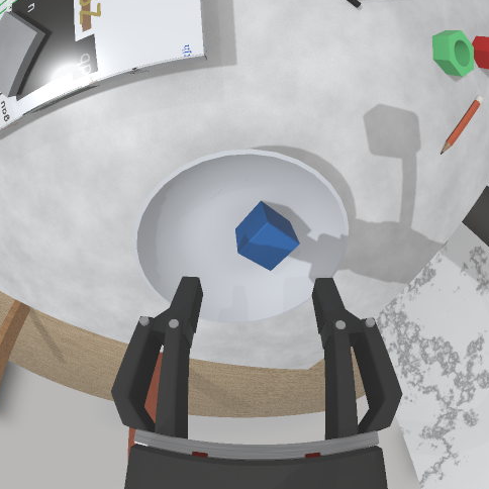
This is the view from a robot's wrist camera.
**Which way should the end effector shift to line up with the nut at (447,53), left or right?**
Right.

**Estimate the distance from the fingertips to the spot at pixel (99,18). Say it as you would aloud.**
Eighteen centimetres.

**How far off is the bowl at (210,218) from the hand's fingertips? Say it as you would aloud.**
Eight centimetres.

**gripper to the pencil at (463,123): go left or go right?**
Right.

**distance left right from fingers to the spot at pixel (163,308)? Say it as you would aloud.**
Eleven centimetres left.

